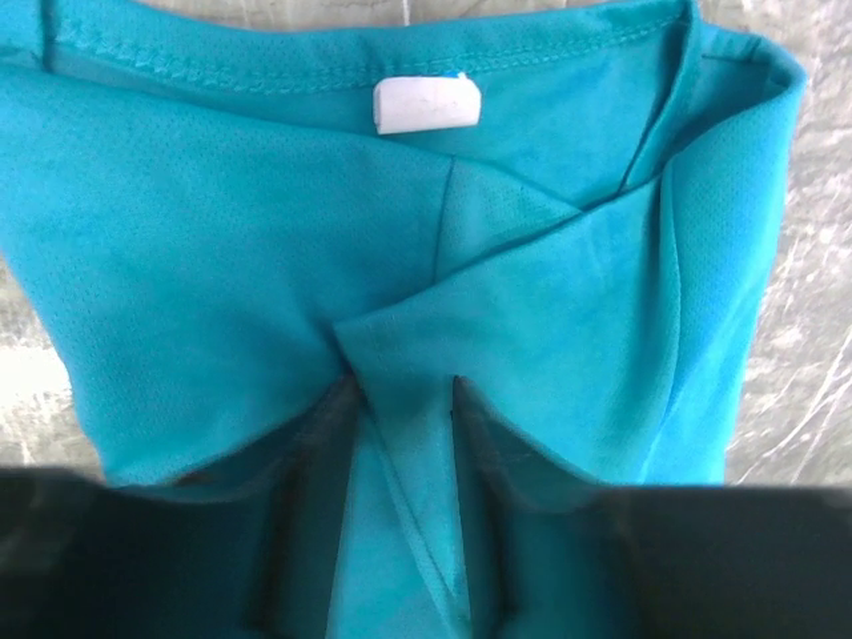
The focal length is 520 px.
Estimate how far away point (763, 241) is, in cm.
15.2
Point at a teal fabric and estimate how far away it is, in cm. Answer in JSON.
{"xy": [220, 245], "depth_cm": 12.0}
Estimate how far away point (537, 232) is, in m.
0.150
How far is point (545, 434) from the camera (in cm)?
17.3
